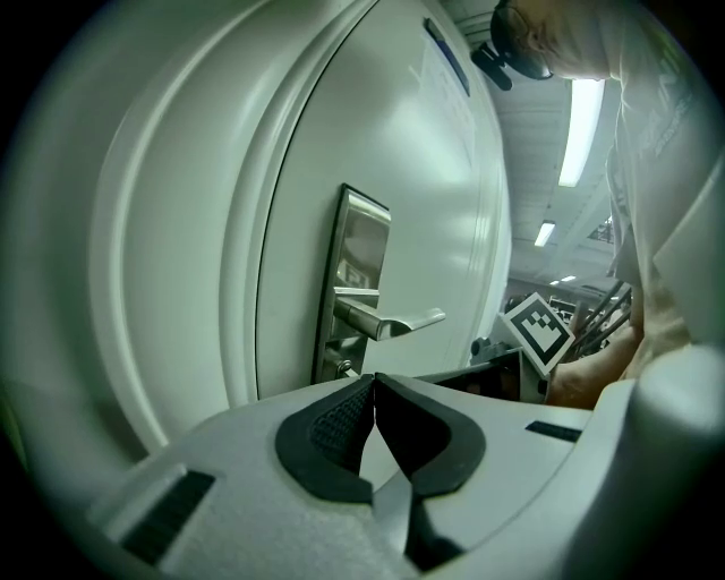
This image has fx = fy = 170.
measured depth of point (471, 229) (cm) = 46
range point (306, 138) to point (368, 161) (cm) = 7
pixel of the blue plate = Not visible
